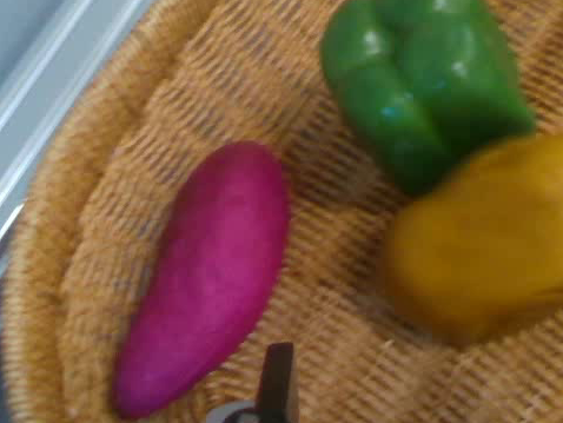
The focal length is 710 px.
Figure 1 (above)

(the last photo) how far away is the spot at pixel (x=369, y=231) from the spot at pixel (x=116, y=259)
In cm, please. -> 10.1 cm
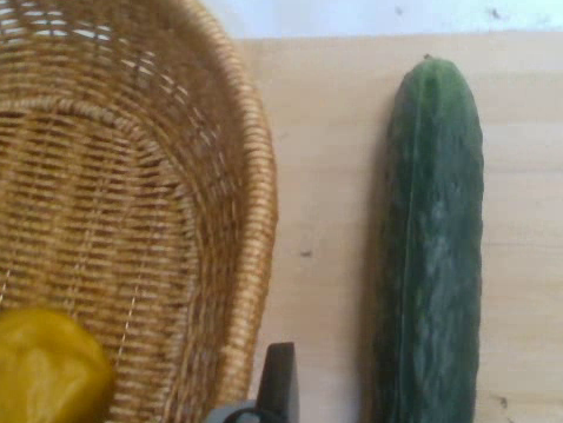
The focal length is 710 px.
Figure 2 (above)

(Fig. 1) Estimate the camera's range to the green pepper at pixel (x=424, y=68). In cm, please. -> 23.3 cm
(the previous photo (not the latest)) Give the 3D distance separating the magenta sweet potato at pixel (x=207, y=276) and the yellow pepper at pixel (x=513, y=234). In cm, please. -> 10.5 cm
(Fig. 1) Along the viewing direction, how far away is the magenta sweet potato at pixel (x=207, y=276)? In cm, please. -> 25.1 cm
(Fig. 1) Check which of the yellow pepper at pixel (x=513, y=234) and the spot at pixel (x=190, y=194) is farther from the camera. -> the spot at pixel (x=190, y=194)
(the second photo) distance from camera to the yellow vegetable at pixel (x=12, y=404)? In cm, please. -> 23.6 cm
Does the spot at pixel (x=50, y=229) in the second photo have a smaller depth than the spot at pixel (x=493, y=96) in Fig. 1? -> no
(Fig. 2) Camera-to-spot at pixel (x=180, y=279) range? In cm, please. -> 29.6 cm
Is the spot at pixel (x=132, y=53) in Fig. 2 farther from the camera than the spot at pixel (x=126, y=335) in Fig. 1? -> yes
